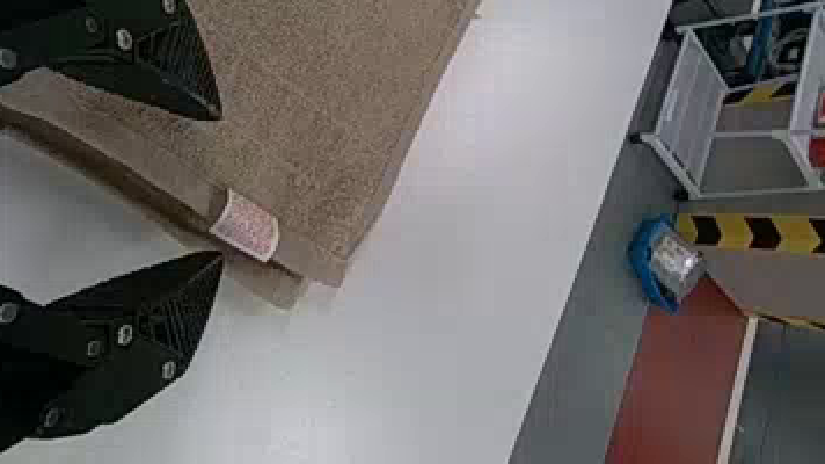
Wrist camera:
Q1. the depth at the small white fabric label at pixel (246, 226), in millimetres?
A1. 203 mm.

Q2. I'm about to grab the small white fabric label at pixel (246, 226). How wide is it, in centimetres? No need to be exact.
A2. 2 cm.

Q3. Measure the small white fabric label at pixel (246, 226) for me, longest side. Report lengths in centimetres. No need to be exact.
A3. 3 cm.

